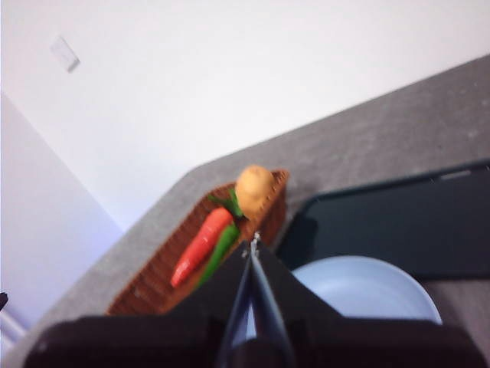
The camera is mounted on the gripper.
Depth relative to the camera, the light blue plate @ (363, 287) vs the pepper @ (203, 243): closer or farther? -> Closer.
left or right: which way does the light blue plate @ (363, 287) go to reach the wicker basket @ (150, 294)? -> Left.
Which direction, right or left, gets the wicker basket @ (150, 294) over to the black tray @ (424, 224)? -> Right.
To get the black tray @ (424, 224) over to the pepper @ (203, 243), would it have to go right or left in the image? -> Left.
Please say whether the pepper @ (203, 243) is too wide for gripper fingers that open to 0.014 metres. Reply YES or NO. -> YES.
